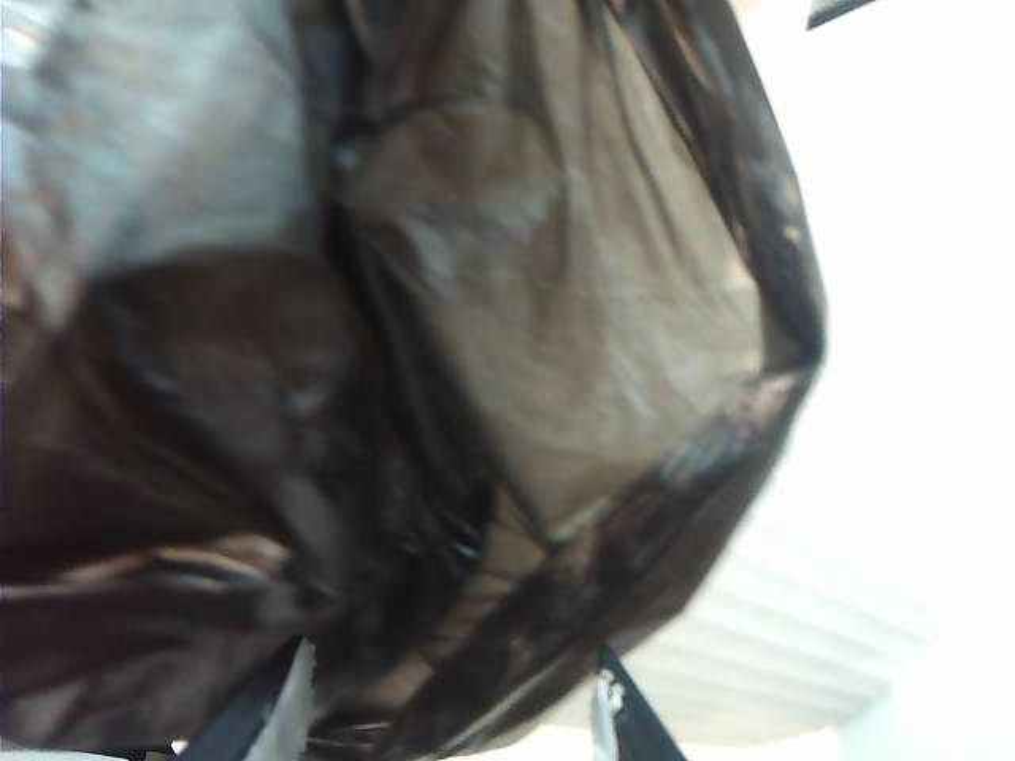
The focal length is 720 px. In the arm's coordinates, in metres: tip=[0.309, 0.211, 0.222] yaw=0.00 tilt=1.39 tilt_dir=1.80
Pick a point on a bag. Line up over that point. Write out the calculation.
Bag: at (476, 316)
Where the gripper would land: (449, 658)
Offset right in the picture ≈ 0.027 m
Offset up in the picture ≈ 0.031 m
Picture right, in the arm's axes = (cos(yaw), sin(yaw)) = (cos(0.00), sin(0.00)) = (1.000, 0.000)
Picture up, in the arm's axes = (-sin(yaw), cos(yaw)) = (0.000, 1.000)
Move = offset right · picture right + offset up · picture up = 0.027 · (1.000, 0.000) + 0.031 · (0.000, 1.000) = (0.027, 0.031) m
Goal = tip + move = (0.309, 0.211) + (0.027, 0.031) = (0.336, 0.242) m
Distance to move = √(0.027² + 0.031²) = 0.041 m
Lined up already (within 0.02 m)? 0.041 ≥ 0.02, so no
